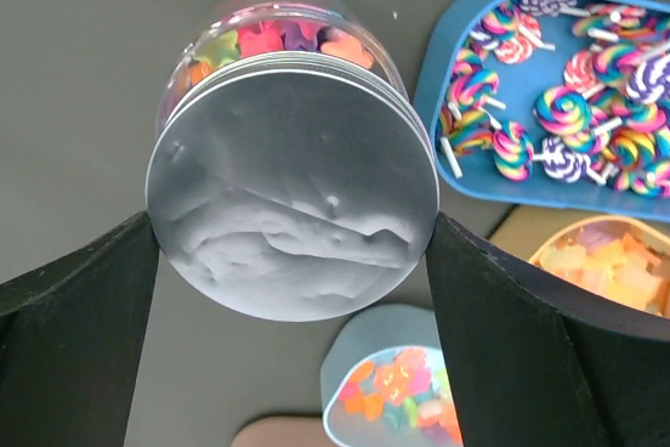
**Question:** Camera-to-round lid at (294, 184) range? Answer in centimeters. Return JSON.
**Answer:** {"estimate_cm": 12.7}

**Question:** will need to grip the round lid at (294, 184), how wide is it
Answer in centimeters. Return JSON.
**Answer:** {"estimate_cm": 8.1}

